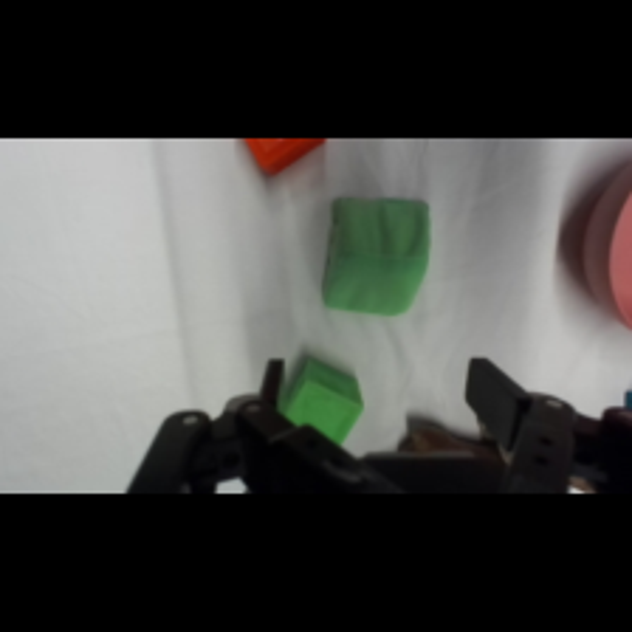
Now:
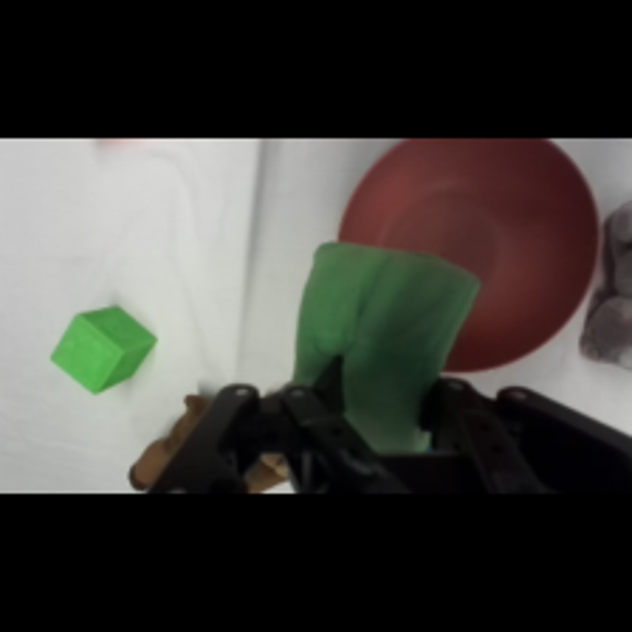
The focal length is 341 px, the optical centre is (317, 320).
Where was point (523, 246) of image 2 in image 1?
out of view
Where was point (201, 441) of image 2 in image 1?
on the gripper
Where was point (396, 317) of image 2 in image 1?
out of view
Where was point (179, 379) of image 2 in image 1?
[385, 414]
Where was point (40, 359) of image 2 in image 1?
hidden
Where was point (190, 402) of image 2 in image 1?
[421, 435]
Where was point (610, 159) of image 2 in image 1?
out of view
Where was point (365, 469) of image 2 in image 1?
on the gripper
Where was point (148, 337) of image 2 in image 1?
[351, 380]
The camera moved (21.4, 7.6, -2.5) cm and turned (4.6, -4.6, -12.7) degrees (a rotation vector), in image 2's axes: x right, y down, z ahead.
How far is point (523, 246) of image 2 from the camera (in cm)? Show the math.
In image 1: out of view, so can't triangulate
Depth by eye ≈ 27.0 cm
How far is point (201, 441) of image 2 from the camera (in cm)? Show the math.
In image 1: it moves with the camera, so can't triangulate
Depth by eye ≈ 9.1 cm
